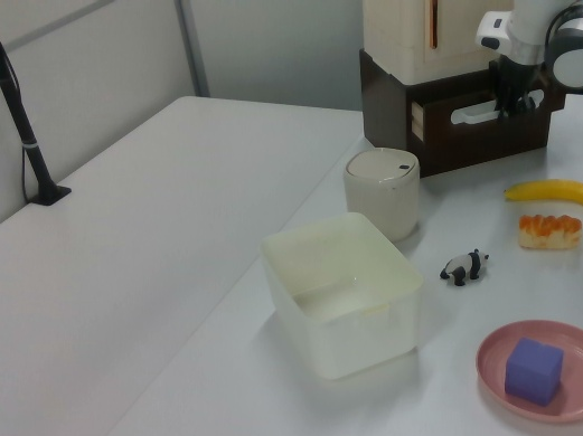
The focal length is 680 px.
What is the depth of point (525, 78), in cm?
121.4
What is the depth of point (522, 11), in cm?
109.2
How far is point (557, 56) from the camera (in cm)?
103.4
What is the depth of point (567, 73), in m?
1.039
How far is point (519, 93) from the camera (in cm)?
124.6
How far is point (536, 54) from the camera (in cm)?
115.1
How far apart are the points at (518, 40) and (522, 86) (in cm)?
11.4
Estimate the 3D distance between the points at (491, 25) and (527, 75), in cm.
11.0
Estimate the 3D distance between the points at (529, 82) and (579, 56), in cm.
21.5
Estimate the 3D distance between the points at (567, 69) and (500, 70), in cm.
21.0
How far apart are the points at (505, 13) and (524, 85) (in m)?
0.129
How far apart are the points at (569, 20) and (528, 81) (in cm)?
18.3
